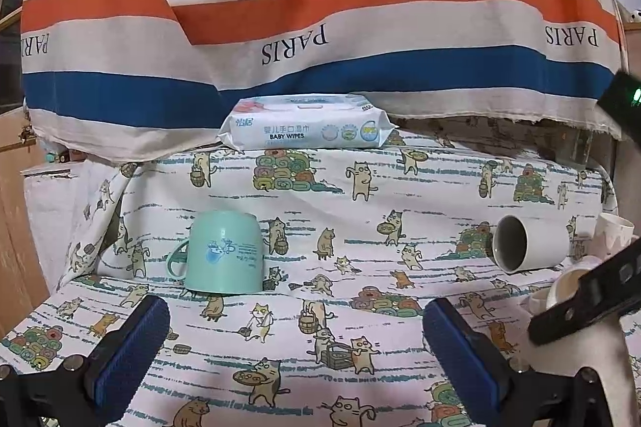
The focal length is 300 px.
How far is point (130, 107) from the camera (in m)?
0.320
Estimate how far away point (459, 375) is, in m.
0.075
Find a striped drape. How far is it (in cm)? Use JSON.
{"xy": [320, 6], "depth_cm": 37.9}
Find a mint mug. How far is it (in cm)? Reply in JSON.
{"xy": [225, 252], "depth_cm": 30.9}
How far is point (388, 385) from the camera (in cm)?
19.8
